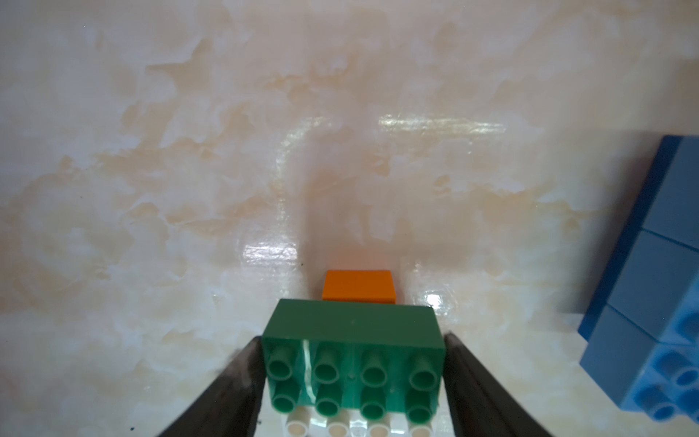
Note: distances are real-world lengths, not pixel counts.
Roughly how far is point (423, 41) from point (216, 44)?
8.0 centimetres

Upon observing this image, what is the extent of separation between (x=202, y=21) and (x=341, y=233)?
95 millimetres

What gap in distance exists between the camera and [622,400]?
0.095 m

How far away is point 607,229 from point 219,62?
18.4cm

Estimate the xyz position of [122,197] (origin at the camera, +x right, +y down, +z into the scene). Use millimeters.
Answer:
(-105, -7, 113)

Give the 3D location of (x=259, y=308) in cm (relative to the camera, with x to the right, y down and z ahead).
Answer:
(-4.8, 4.7, 13.1)

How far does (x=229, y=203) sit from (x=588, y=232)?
0.169 meters

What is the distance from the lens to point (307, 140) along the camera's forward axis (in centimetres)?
10.4

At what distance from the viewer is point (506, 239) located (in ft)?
0.383

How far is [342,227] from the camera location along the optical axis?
116 mm

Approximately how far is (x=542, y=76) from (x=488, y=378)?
0.344 feet

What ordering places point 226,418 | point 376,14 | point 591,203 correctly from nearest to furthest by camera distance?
point 226,418
point 376,14
point 591,203

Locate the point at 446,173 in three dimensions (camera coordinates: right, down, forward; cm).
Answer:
(4.2, -1.6, 10.8)

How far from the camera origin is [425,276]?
4.85 inches

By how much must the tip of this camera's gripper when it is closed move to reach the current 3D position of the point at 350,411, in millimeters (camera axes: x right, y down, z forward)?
(0, 24, 3)

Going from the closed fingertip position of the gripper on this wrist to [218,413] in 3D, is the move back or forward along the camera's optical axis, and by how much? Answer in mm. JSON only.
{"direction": "back", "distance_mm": 29}

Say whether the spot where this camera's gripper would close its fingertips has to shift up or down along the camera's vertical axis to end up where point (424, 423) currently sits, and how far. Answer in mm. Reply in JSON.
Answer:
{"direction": "down", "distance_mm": 19}

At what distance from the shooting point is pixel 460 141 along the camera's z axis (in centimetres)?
10.4

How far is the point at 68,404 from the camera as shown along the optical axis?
0.506 ft

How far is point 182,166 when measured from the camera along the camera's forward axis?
0.356 ft

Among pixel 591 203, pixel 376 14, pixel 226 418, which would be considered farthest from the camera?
pixel 591 203

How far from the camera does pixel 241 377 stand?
0.078 meters

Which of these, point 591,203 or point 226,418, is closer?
point 226,418

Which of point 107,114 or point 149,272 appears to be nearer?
point 107,114

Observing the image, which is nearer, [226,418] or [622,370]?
[226,418]

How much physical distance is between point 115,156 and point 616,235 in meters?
0.232

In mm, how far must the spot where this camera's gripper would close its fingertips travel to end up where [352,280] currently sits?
29
